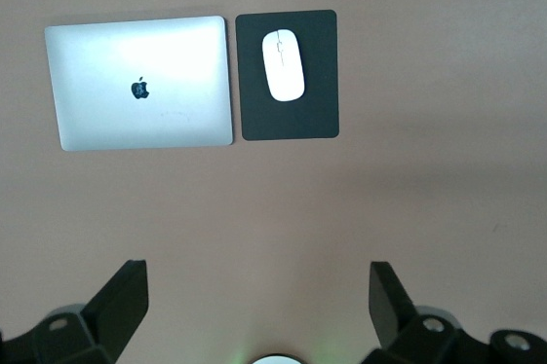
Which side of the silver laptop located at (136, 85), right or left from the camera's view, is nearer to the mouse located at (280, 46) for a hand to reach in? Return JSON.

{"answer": "right"}

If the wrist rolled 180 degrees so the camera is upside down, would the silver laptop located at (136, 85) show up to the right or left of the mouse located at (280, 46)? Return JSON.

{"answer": "right"}

